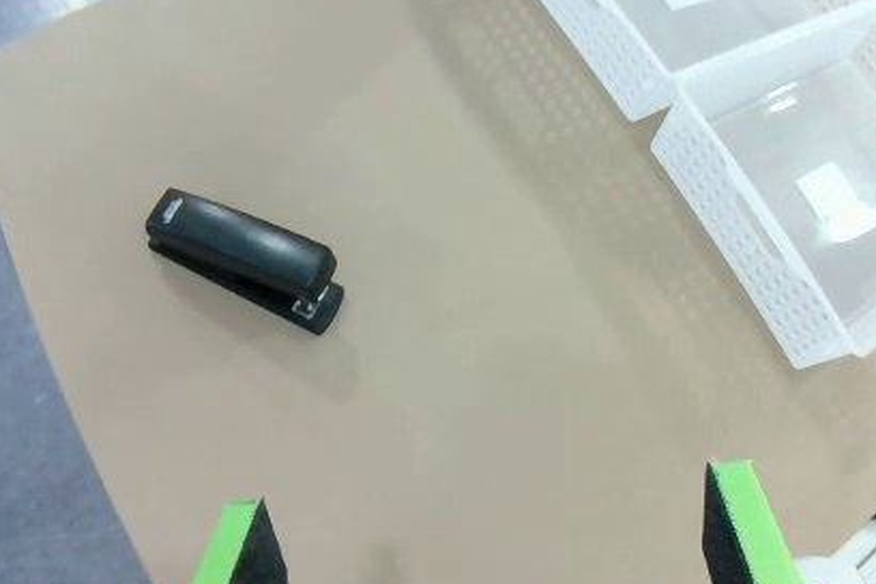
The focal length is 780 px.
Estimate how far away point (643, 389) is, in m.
0.478
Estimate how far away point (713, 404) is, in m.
0.483
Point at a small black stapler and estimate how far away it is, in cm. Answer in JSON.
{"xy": [271, 267], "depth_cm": 40.5}
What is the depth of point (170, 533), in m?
0.400
